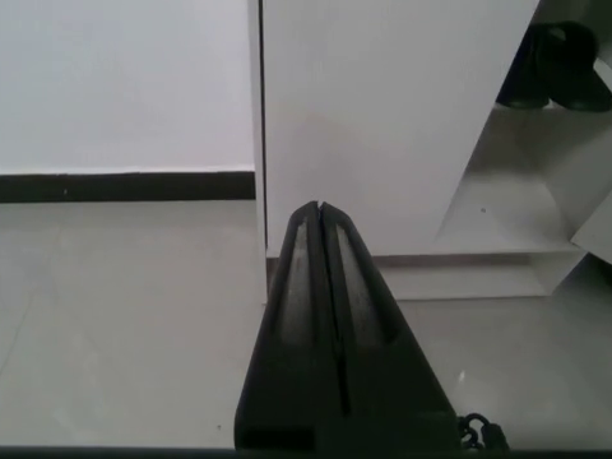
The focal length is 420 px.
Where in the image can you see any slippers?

553,64

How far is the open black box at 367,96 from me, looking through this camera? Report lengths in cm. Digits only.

not in this picture

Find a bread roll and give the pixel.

not in frame

